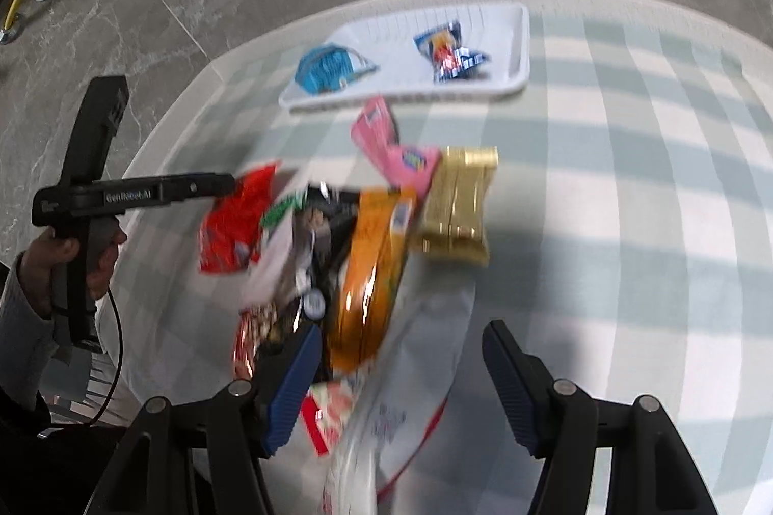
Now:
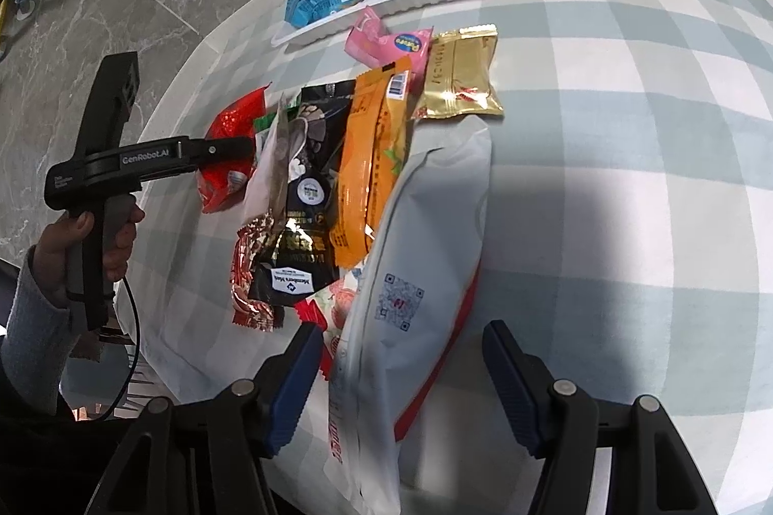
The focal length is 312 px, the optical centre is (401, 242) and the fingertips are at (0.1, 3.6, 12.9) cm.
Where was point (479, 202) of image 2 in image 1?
[457, 347]
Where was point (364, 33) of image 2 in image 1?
[373, 133]
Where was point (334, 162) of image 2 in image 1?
[335, 269]
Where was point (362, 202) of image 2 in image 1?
[359, 316]
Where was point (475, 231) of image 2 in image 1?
[451, 368]
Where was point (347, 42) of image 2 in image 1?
[354, 128]
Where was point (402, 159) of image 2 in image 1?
[396, 286]
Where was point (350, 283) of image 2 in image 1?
[345, 391]
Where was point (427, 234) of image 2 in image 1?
[413, 374]
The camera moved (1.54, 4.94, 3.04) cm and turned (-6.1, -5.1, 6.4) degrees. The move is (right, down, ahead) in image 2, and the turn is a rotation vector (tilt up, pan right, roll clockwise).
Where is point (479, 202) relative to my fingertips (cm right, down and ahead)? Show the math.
In image 1: (457, 347)
Lens distortion: small
Without the rotation = (457, 347) rotated by (6.1, 5.1, -6.4) degrees = (494, 305)
Disparity in y = 305 - 202 = 103 px
Pixels from centre = 305 - 242 = 63 px
Depth = (focal length * move down - pixels from centre * move ahead) / disparity = (312 * 4.94 - 63 * 3.04) / 103 = (1541.28 - 191.52) / 103 = 1349.76 / 103 = 13.1 cm
Right of the camera = (x - centre x) * depth / focal length = (479 - 401) * 13.1 / 312 = 3.3 cm
Down from the camera = (y - centre y) * depth / focal length = (202 - 242) * 13.1 / 312 = -1.7 cm
Offset = (right, down, depth) - fingertips = (3.3, -1.7, 13.1) - (0.1, 3.6, 12.9) = (3.2, -5.3, 0.2) cm
Would closing now pinch that exact spot? no
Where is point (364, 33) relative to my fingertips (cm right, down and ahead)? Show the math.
In image 1: (373, 133)
Lens distortion: too large to triangulate
Estimated depth ~ 20.1 cm
Right of the camera ~ -2.8 cm
Down from the camera ~ -16.2 cm
Offset = (right, down, depth) - fingertips = (-2.8, -16.2, 20.1) - (0.1, 3.6, 12.9) = (-2.9, -19.8, 7.2) cm
Would closing now pinch that exact spot? no
